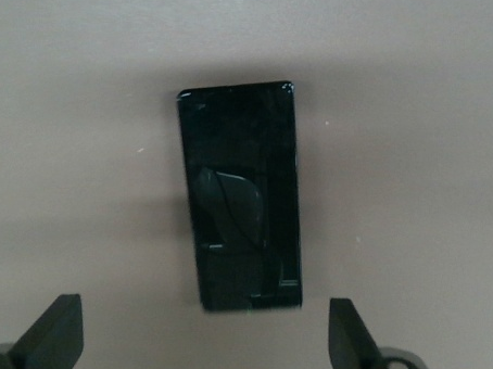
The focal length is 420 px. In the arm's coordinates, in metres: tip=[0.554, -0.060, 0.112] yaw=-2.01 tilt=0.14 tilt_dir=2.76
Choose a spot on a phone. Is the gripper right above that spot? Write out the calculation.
Phone: at (240, 214)
Spot straight below the gripper: (217, 202)
Error right in the picture: about 0.015 m
Error up in the picture: about -0.008 m
Picture right, in the arm's axes = (cos(yaw), sin(yaw)) = (cos(-2.01), sin(-2.01)) = (-0.425, -0.905)
Picture up, in the arm's axes = (-sin(yaw), cos(yaw)) = (0.905, -0.425)
Move = error right * picture right + error up * picture up = 0.015 * (-0.425, -0.905) + (-0.008) * (0.905, -0.425) = (-0.014, -0.010) m
New position = tip + move = (0.554, -0.060) + (-0.014, -0.010) = (0.540, -0.070) m
Distance to move = sqrt((-0.014)^2 + (-0.010)^2) = 0.017 m
Lined up (within 0.02 m)? 0.017 < 0.02, so yes
